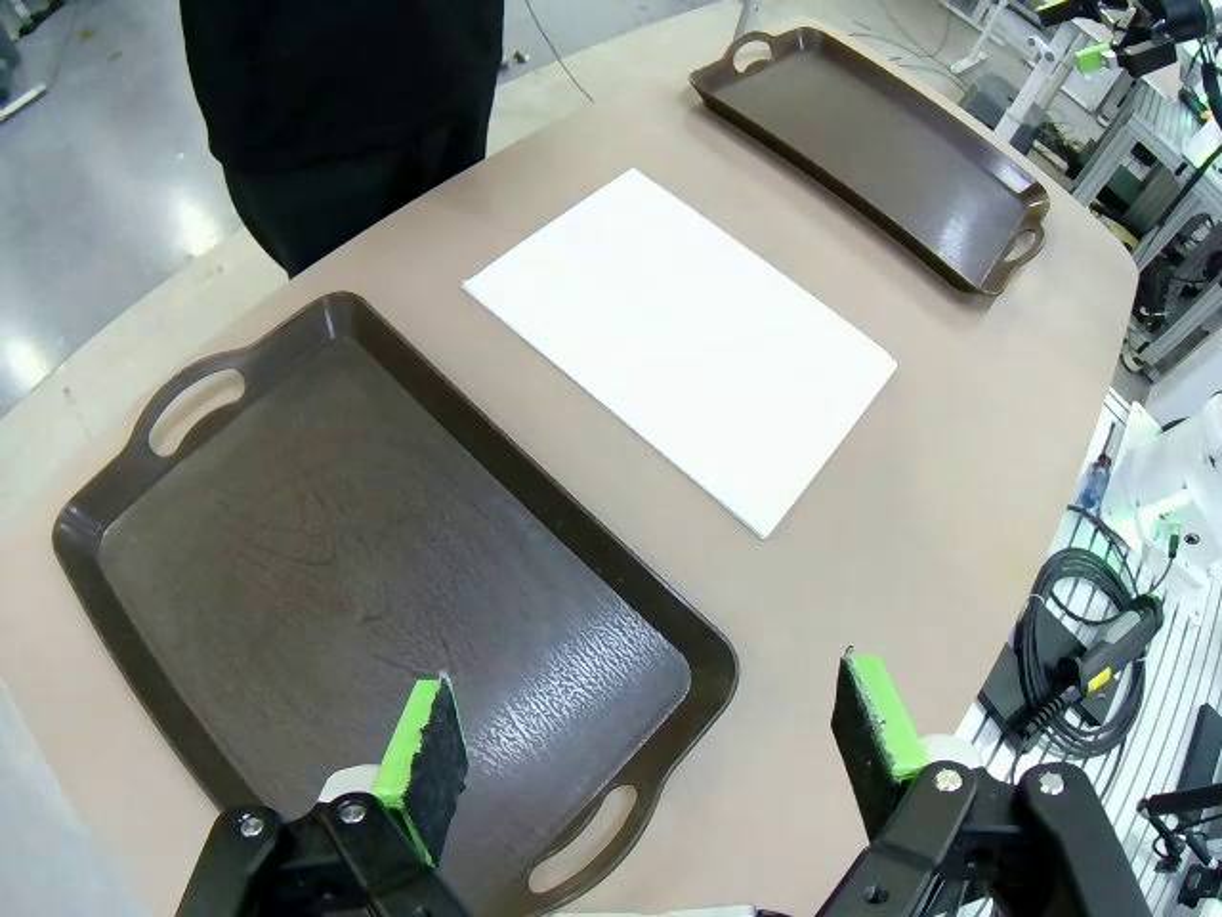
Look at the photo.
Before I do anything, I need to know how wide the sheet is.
approx. 29 centimeters
